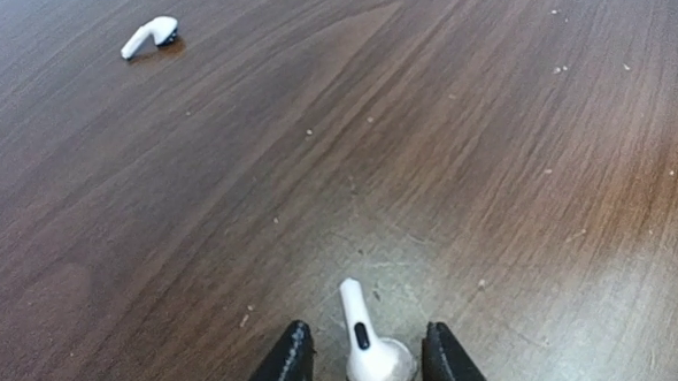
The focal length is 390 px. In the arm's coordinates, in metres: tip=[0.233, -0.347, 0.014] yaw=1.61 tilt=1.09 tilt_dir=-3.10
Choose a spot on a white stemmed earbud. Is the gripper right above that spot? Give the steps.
White stemmed earbud: at (164, 27)
Going straight down, the gripper lands at: (368, 340)
Gap right in the image ≈ -0.101 m
Gap up in the image ≈ 0.131 m
Image right, in the arm's axes = (cos(yaw), sin(yaw)) = (cos(1.61), sin(1.61)) = (-0.039, 0.999)
Image up, in the arm's axes = (-sin(yaw), cos(yaw)) = (-0.999, -0.039)
Move = gap right · image right + gap up · image up = -0.101 · (-0.039, 0.999) + 0.131 · (-0.999, -0.039) = (-0.127, -0.106) m
Target = tip + move = (0.233, -0.347) + (-0.127, -0.106) = (0.106, -0.453) m
Length of the move = √((-0.127)² + (-0.106)²) = 0.165 m
Lined up (within 0.02 m)? 0.165 ≥ 0.02, so no
